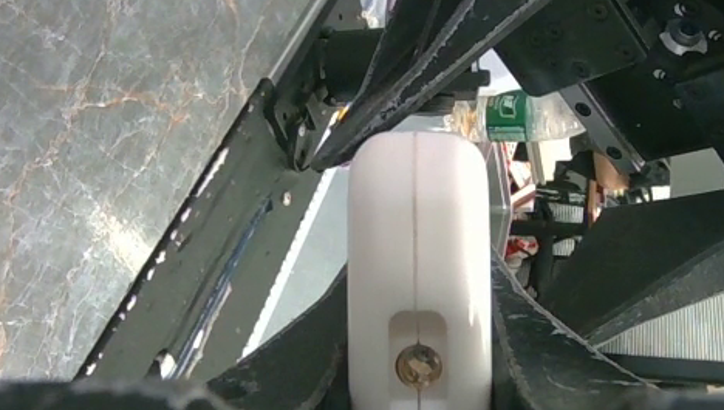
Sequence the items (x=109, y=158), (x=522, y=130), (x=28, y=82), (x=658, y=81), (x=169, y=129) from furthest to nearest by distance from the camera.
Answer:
(x=522, y=130) → (x=169, y=129) → (x=109, y=158) → (x=28, y=82) → (x=658, y=81)

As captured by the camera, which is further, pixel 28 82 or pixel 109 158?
pixel 109 158

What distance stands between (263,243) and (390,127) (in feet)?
1.181

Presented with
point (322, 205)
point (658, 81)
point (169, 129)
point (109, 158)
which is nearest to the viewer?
point (658, 81)

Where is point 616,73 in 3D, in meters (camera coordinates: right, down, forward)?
(0.082, -0.042, 0.205)

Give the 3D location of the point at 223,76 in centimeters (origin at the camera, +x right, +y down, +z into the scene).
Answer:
(-9.4, -8.9, 46.8)

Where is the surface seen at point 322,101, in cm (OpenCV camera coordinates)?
(-3.2, -8.9, 57.6)

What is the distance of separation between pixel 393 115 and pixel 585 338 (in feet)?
0.307

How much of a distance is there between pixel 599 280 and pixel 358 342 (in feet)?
0.474

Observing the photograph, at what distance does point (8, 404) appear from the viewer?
3.7 cm

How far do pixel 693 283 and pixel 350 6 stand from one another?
19.96 inches

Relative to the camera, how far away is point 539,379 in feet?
0.251

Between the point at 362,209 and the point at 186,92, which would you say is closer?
the point at 362,209

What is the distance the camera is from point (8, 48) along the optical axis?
32.0 cm

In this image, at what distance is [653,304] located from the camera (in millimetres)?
182

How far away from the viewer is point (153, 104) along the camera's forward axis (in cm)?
40.8

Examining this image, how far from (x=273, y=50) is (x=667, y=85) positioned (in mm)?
377

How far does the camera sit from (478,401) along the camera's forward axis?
7.3cm

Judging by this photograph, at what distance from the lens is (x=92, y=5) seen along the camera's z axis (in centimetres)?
36.3

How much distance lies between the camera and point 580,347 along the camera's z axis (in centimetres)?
8.2

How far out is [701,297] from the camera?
18.1 centimetres

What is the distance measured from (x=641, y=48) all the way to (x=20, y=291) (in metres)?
0.294

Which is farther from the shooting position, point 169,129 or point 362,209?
point 169,129
